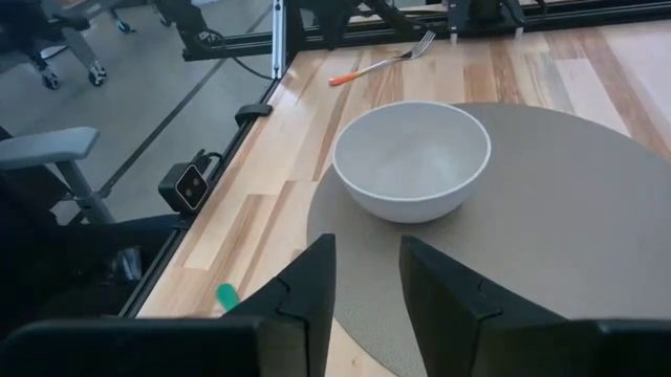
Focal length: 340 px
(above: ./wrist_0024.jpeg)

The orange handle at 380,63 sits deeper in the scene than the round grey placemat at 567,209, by 28 centimetres.
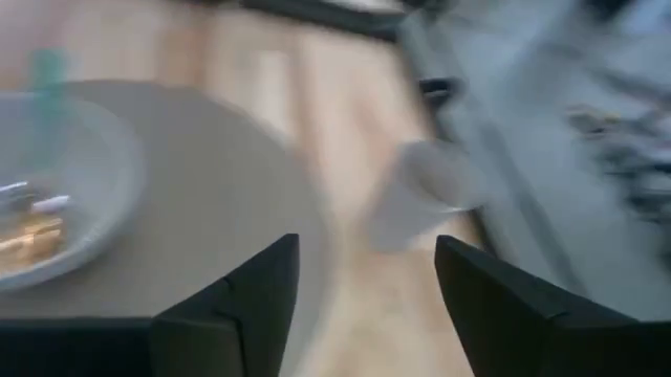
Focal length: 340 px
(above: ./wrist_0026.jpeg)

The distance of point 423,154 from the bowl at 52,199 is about 33 centimetres.
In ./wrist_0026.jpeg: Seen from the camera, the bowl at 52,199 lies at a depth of 29 centimetres.
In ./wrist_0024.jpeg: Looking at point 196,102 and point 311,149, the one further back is point 196,102.
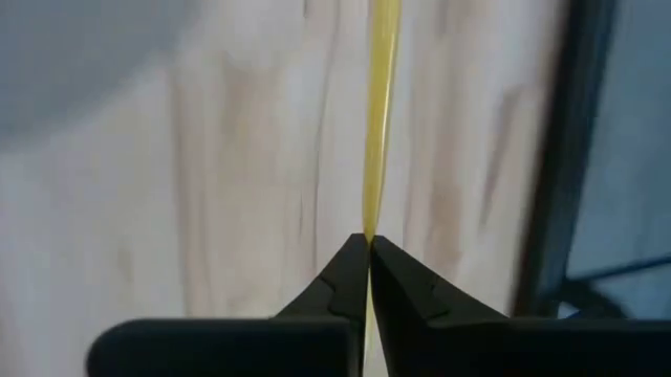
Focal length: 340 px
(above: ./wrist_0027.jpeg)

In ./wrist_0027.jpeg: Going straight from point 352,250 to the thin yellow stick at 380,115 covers 11 centimetres.
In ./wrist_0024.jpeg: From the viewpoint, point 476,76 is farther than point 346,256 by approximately 19 centimetres.
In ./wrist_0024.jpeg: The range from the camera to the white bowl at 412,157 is 42 centimetres.
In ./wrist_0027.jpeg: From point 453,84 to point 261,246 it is 14 centimetres.
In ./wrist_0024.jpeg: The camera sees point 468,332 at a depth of 6 centimetres.
